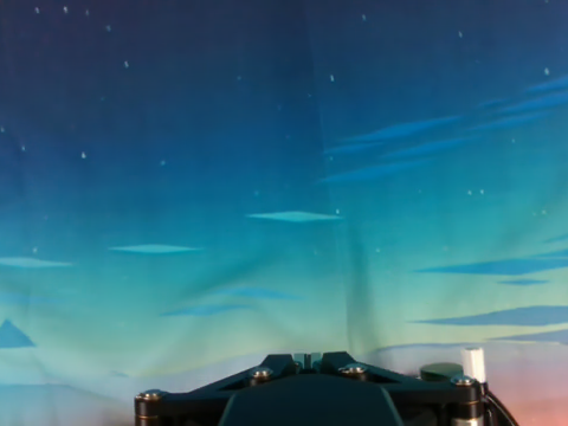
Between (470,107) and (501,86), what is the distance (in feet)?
0.081

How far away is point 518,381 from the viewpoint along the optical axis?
1.163 feet

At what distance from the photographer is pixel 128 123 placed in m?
0.372

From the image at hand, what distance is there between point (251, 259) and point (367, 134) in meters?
0.117

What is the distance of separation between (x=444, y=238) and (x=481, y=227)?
26 millimetres

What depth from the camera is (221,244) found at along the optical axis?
0.368m

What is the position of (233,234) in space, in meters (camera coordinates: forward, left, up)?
(0.367, 0.034, -0.015)

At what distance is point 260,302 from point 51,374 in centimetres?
15.0

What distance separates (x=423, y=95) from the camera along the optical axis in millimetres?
361

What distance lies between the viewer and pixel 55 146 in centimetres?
37.4

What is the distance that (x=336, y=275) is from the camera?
36.3cm

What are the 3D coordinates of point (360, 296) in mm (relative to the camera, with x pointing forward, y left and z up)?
(362, -52, -57)

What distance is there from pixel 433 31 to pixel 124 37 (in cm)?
21.0

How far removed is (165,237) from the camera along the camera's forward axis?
37.0 centimetres

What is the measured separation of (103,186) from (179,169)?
53 mm

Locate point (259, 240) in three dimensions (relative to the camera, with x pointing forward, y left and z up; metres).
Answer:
(0.366, 0.017, -0.019)

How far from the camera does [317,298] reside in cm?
36.3

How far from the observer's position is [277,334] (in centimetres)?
36.3
